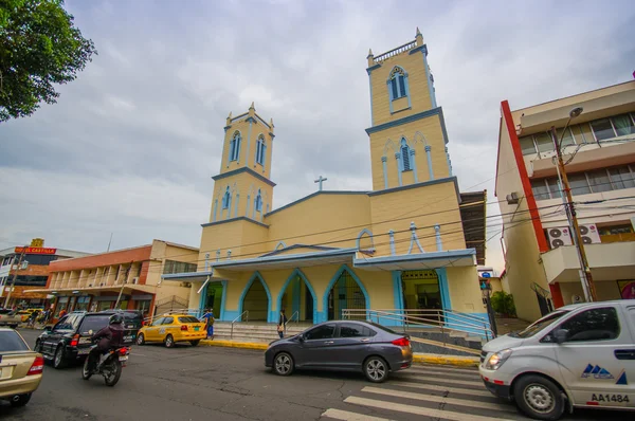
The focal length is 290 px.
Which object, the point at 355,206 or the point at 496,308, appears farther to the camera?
the point at 496,308

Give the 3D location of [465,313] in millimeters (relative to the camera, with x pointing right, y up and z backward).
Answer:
(6599, -4612, -12820)

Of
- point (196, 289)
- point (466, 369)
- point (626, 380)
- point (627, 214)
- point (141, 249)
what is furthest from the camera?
point (141, 249)

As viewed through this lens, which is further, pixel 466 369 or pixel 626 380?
pixel 466 369

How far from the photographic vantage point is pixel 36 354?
5.04 meters

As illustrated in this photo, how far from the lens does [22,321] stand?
30.0 meters

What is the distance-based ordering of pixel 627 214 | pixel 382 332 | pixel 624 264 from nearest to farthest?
pixel 382 332
pixel 624 264
pixel 627 214

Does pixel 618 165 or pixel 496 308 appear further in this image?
pixel 496 308

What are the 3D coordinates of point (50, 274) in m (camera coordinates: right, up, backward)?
(-37.32, -8.94, -40.06)

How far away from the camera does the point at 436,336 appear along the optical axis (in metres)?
11.4

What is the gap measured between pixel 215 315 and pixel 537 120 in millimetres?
26757

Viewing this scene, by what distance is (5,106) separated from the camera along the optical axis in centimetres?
930

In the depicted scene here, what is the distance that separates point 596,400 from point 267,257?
14873 millimetres

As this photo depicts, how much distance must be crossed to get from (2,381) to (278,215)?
64.2 ft

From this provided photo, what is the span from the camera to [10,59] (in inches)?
351

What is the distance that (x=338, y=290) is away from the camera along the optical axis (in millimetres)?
18219

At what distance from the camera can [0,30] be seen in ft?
25.8

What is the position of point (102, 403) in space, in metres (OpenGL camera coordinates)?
(-4.00, -3.59, -5.33)

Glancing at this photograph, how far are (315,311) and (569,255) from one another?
12440 mm

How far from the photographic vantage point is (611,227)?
1519 centimetres

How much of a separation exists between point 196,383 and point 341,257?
31.6 feet

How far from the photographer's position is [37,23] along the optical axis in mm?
9062

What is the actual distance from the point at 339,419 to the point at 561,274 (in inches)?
545
